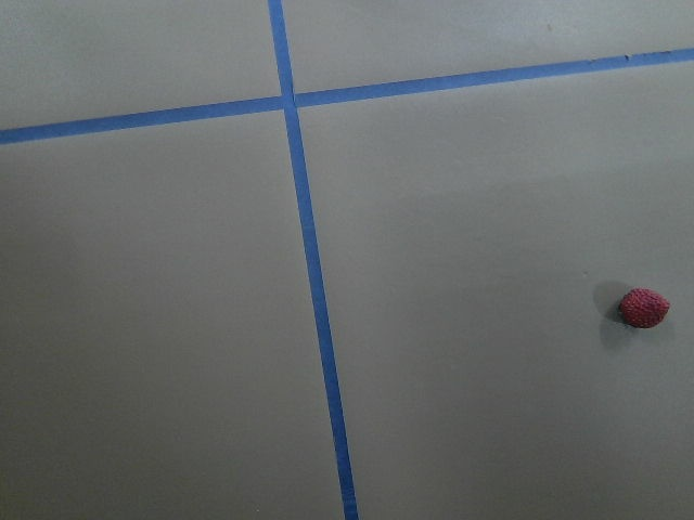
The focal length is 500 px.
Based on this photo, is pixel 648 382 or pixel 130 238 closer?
pixel 130 238

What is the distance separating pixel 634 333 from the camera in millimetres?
397

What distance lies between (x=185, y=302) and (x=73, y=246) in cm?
8.9

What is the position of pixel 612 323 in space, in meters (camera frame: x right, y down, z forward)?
(0.207, 0.047, 0.395)

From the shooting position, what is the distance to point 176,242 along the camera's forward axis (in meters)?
0.368

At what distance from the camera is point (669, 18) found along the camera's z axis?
0.399 metres

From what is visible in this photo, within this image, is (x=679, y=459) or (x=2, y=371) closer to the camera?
(x=2, y=371)

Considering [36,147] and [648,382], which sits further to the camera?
[648,382]

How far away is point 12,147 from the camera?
1.178 feet

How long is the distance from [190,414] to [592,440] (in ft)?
1.014

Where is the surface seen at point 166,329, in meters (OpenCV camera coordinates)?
(-0.132, 0.049, 0.368)

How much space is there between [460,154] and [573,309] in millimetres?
149

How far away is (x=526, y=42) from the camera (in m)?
0.389

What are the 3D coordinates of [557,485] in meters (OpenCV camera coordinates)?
(0.164, 0.174, 0.391)

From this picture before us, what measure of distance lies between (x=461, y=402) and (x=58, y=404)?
0.296m

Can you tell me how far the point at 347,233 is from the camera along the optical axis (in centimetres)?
37.9

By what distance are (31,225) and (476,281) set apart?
32.8 cm

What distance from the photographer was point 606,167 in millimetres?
395

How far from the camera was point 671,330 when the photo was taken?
0.399 meters

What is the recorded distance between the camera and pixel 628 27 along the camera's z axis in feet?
1.299

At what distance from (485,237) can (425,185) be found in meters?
0.061
